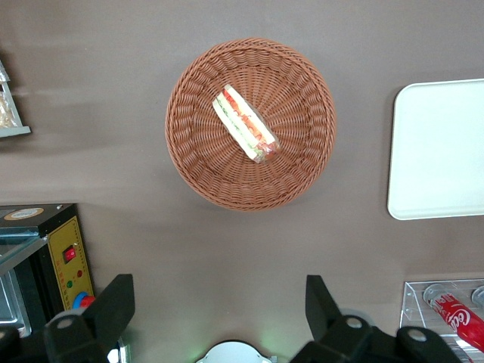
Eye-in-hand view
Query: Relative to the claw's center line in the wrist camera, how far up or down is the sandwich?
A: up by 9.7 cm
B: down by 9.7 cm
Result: A
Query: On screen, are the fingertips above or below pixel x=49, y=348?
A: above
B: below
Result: A
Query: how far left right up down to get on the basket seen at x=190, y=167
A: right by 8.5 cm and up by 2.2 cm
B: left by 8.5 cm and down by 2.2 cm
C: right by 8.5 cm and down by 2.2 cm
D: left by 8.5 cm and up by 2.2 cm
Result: D
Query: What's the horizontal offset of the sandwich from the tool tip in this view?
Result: right by 1.4 cm
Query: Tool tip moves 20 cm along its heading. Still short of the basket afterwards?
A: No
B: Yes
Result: B
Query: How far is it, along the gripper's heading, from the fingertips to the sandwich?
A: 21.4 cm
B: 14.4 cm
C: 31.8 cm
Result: C
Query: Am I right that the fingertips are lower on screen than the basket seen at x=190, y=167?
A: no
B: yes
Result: B
